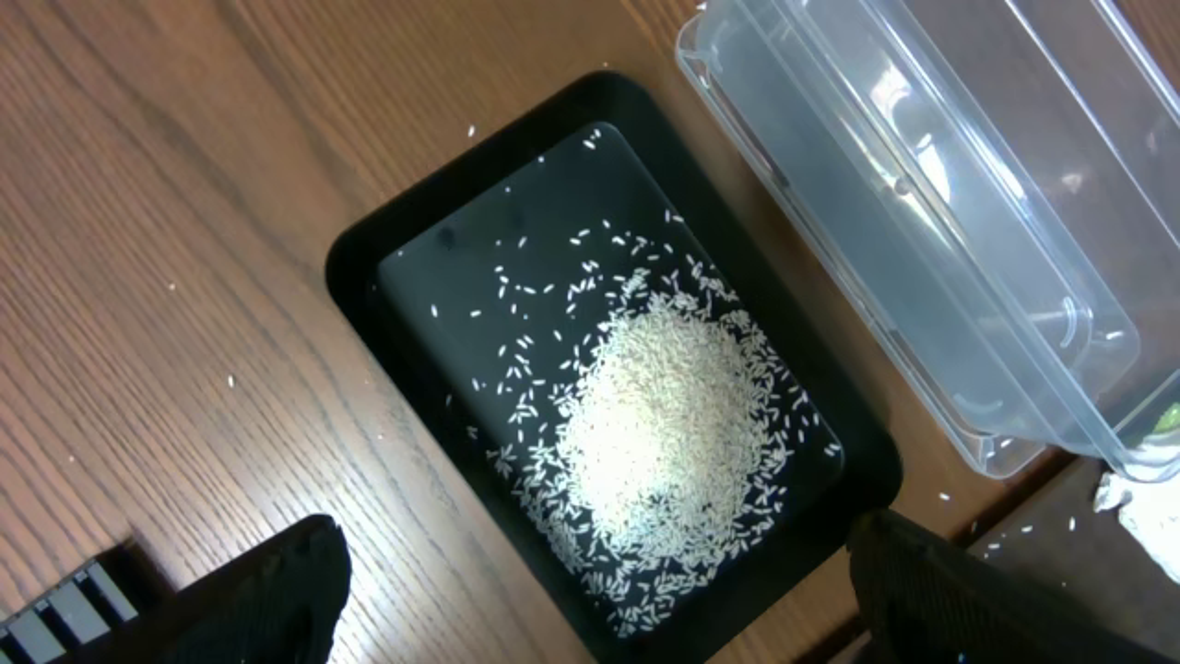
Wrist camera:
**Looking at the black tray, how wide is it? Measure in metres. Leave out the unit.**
0.197

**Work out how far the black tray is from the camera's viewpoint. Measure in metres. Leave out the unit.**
0.330

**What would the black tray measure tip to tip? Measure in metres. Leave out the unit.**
0.291

